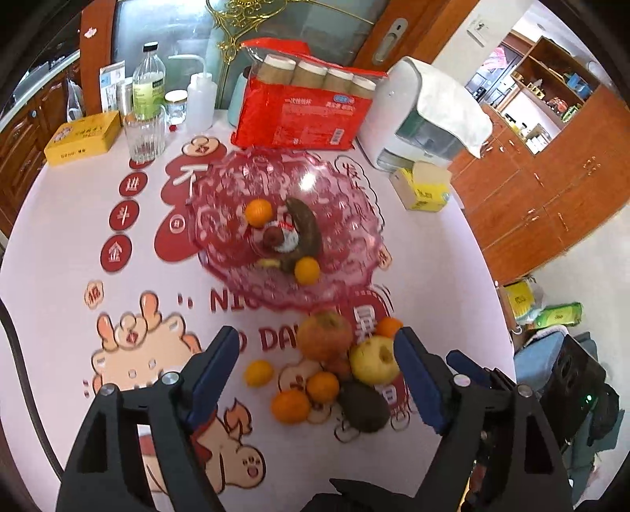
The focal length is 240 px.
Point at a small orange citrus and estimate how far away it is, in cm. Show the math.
Location: (307, 267)
Endpoints: (307, 256), (307, 285)
Size in pixels = 285 - 256 = 29 px
Actual size: about 3.7 cm
Depth = focal length * actual size / size in pixels = 240 * 3.7 / 29 = 30.6 cm
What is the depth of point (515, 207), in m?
1.326
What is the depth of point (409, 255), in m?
0.463
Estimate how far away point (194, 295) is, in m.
0.287
